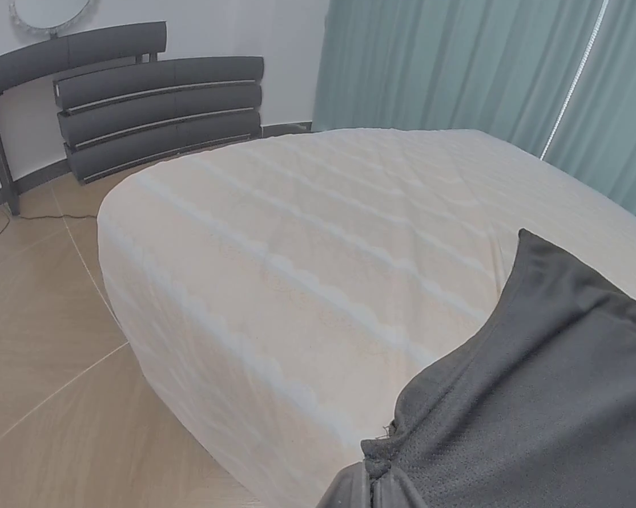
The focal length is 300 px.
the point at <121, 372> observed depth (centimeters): 60.5
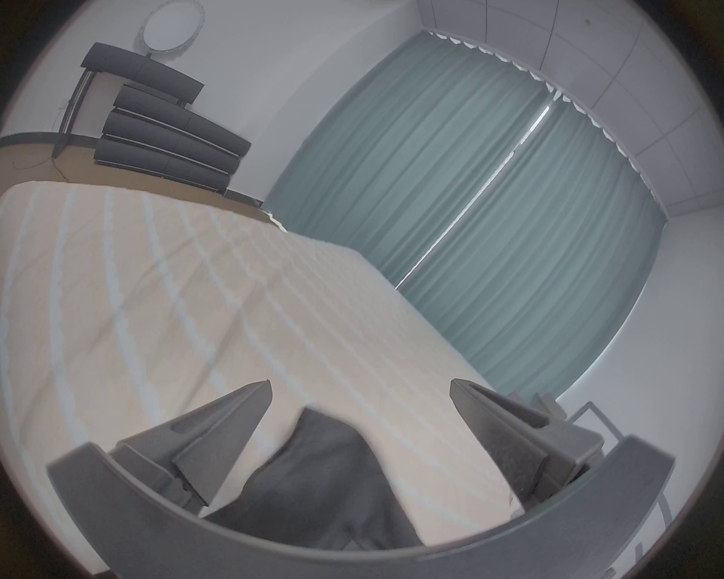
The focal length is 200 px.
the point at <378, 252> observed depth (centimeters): 148.5
